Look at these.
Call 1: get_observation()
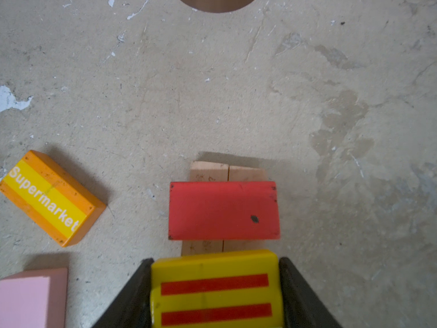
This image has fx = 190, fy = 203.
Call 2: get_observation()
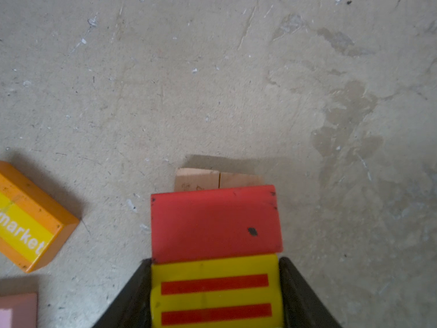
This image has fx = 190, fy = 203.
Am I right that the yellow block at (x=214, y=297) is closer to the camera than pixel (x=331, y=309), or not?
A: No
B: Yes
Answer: B
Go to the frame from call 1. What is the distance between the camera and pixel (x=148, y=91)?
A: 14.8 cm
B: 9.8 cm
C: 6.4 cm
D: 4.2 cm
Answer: A
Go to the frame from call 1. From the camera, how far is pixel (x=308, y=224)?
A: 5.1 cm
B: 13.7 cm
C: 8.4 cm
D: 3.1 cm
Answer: B
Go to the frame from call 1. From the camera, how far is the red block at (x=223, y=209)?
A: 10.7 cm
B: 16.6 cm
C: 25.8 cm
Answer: A
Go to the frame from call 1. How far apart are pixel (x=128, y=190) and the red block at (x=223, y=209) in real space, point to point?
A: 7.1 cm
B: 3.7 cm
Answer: A
